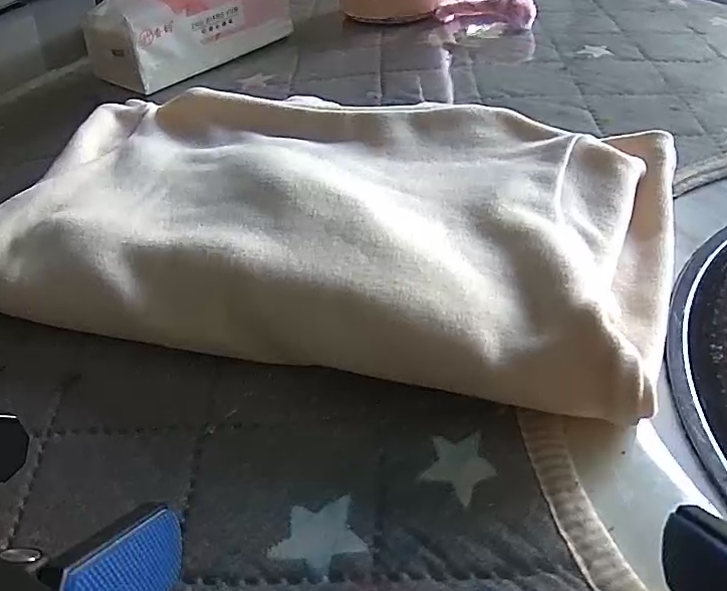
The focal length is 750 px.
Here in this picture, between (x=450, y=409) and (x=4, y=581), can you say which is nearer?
(x=4, y=581)

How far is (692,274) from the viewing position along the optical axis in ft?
0.861

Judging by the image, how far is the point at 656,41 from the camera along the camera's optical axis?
1.502 feet

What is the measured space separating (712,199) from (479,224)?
0.124 m

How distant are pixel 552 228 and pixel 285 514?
0.126 meters

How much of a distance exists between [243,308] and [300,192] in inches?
2.14

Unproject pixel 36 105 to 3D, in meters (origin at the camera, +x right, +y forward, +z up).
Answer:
(-0.230, 0.477, 0.134)

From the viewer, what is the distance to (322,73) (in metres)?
0.446

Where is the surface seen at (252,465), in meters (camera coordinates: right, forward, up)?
(-0.032, 0.209, -0.048)

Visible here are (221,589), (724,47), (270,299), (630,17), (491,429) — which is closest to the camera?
(221,589)

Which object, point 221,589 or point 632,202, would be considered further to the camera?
point 632,202

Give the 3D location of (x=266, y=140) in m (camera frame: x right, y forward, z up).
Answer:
(-0.043, 0.325, 0.069)

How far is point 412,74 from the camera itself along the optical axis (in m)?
0.429

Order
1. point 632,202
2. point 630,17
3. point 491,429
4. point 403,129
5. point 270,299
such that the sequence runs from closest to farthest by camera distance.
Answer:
point 491,429 → point 270,299 → point 632,202 → point 403,129 → point 630,17

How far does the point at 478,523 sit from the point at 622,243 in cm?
13.1

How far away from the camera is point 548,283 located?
0.711 ft

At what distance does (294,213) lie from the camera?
25.7cm

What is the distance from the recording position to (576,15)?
1.671ft

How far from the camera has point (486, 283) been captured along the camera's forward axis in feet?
0.736

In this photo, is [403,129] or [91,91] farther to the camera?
[91,91]

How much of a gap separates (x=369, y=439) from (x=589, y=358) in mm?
67

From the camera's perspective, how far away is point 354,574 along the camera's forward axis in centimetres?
17.7

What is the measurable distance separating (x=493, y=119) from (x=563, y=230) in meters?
0.089
